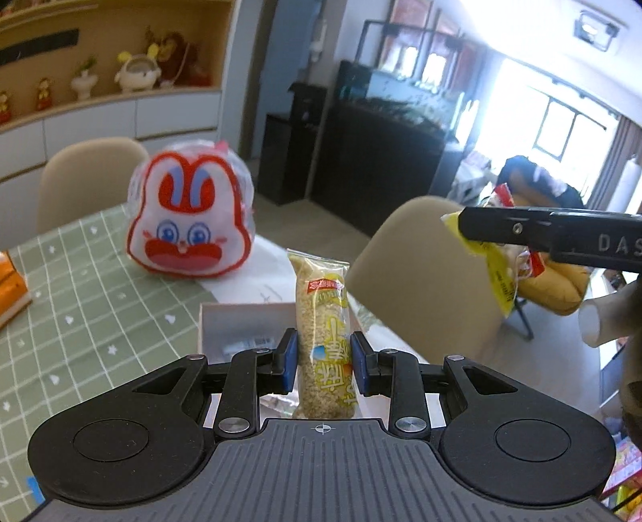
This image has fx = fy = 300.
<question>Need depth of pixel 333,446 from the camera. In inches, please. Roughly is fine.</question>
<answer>About 2 in from the camera.</answer>
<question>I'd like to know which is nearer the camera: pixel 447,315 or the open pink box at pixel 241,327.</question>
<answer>I'd say the open pink box at pixel 241,327.</answer>
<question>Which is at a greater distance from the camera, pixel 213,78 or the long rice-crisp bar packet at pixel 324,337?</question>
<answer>Pixel 213,78 is deeper.</answer>
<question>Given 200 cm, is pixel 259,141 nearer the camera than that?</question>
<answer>no</answer>
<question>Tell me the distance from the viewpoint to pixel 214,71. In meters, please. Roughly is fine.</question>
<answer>I'd say 1.17 m.</answer>
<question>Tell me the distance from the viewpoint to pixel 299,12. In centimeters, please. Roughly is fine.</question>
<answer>It's about 212 cm away.</answer>
